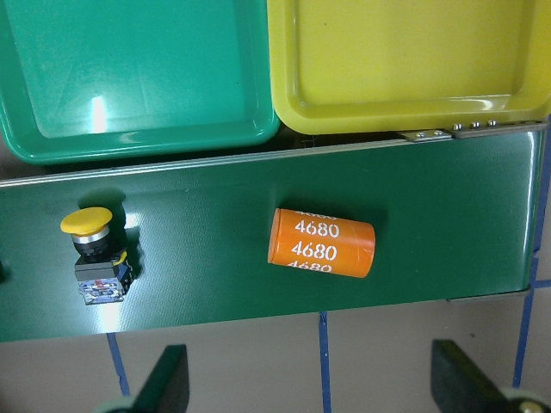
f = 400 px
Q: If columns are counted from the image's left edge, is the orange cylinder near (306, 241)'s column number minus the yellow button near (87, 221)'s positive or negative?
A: positive
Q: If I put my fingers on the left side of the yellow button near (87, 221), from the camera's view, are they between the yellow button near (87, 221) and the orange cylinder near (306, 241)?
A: no
